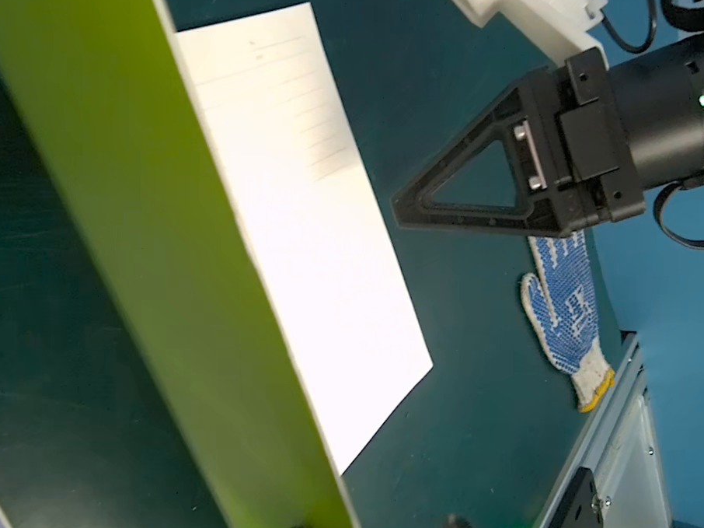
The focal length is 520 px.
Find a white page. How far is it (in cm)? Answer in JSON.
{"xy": [258, 63], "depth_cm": 24.6}
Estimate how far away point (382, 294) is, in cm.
30.2
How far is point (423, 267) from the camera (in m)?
0.33
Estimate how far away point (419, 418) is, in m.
0.32
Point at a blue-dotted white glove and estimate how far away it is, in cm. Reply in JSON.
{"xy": [558, 293], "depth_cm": 47.0}
